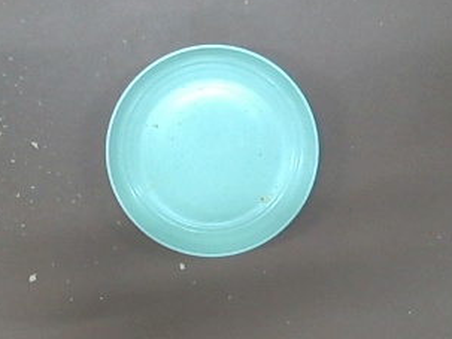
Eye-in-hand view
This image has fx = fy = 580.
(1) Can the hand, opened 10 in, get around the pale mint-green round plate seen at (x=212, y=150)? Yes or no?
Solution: yes
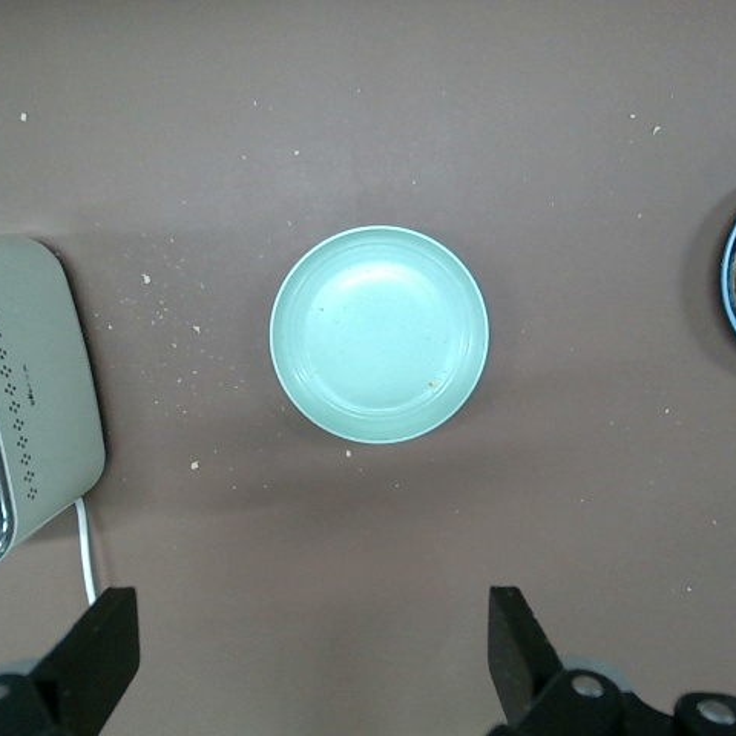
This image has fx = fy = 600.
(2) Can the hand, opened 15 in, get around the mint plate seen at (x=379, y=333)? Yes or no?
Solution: yes
